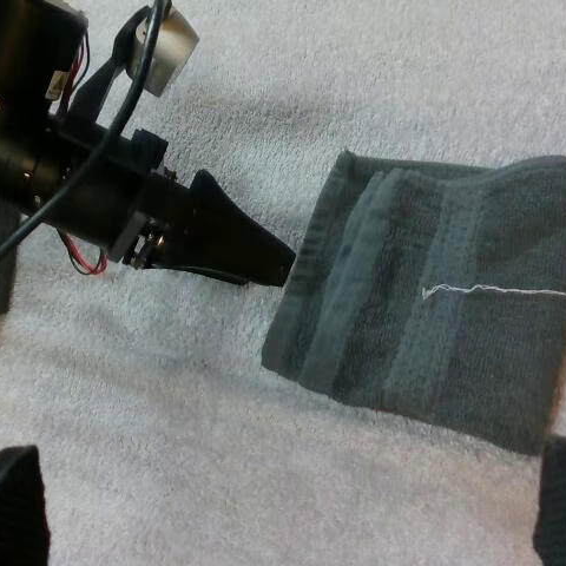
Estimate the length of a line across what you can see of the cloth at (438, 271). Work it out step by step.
Real span ≈ 13.4 cm
Edge pixels: (399, 413), (467, 168)
Apparent span = √((467 - 399)² + (413 - 168)²) = 254 px
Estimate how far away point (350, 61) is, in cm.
43.2
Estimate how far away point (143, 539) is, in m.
0.408
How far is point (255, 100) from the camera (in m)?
0.457
